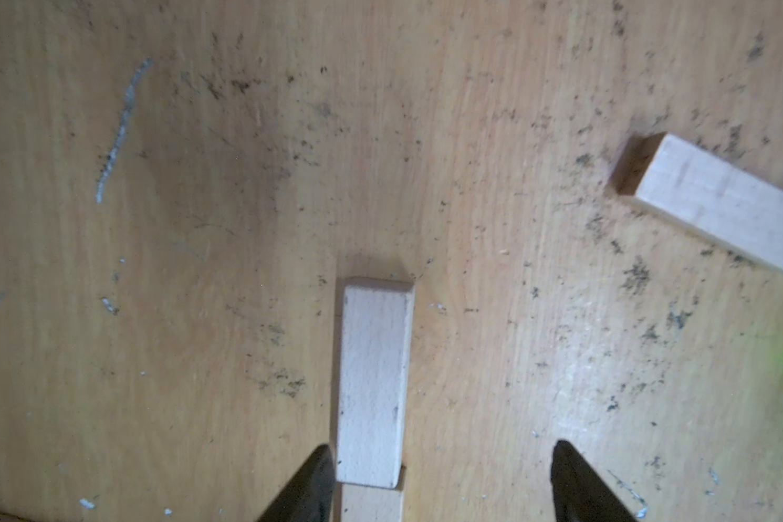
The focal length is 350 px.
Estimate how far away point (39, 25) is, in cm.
14.8
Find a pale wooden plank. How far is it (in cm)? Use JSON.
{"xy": [378, 304], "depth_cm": 14.8}
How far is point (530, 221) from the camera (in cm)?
15.3
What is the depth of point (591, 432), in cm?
16.9
